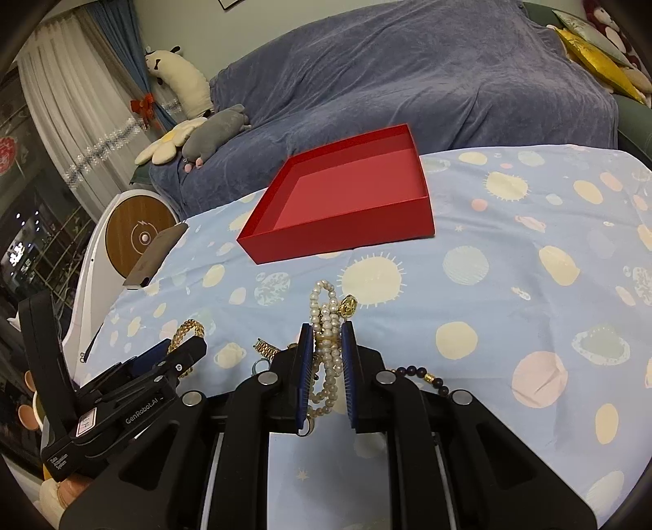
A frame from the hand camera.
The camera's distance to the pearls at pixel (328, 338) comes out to 12.4 centimeters.
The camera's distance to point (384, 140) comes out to 39.8 centimeters.
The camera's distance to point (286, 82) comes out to 107.4 centimeters.
